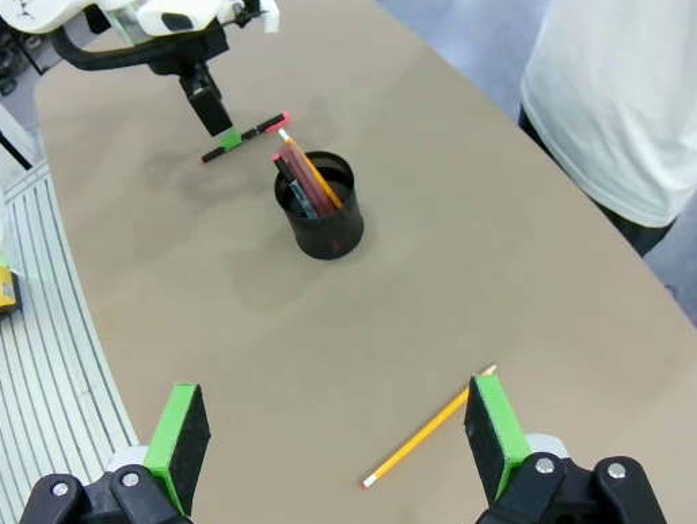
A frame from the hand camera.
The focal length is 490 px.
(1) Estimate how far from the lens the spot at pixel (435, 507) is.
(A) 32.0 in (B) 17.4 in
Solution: B
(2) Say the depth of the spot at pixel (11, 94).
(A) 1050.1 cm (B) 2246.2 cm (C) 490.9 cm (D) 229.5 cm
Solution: D
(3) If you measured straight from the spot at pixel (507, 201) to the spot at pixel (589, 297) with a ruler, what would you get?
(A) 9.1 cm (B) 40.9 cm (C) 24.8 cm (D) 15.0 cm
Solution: D
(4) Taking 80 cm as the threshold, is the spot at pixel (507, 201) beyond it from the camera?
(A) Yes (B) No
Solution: B
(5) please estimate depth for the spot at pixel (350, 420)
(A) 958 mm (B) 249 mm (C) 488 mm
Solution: C
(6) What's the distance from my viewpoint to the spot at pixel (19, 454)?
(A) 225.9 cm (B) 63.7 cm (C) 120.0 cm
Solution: B
